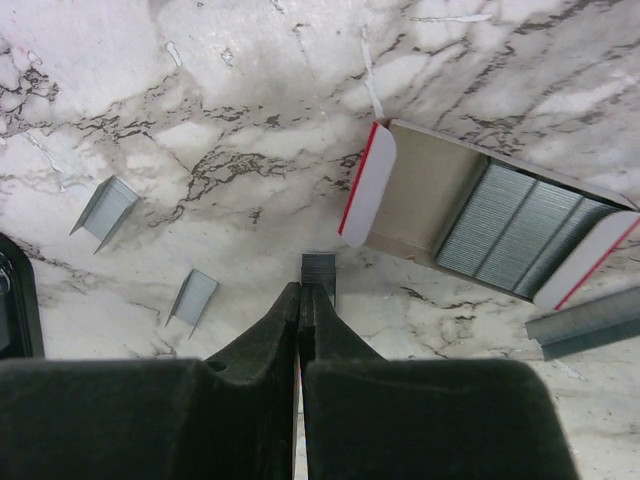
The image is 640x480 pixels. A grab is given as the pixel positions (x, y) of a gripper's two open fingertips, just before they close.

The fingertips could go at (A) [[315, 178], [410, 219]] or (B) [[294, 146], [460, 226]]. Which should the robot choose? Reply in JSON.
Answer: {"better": "A", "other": "blocked"}

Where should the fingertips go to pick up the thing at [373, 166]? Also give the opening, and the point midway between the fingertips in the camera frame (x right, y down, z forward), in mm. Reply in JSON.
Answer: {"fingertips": [[320, 163], [422, 196]], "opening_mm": 32, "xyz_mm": [15, -19, 118]}

